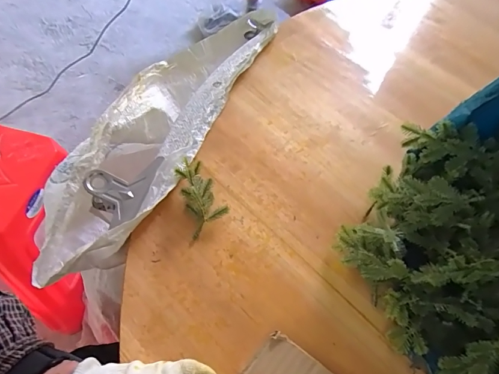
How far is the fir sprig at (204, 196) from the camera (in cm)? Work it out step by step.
Endpoints: (179, 165), (197, 239)
True size: about 8.1 cm
Apparent size = sqrt((197 - 179)^2 + (239 - 165)^2) = 76 px
Focal length: about 360 px
Depth = focal length * true size / apparent size = 360 * 8.1 / 76 = 38.4 cm
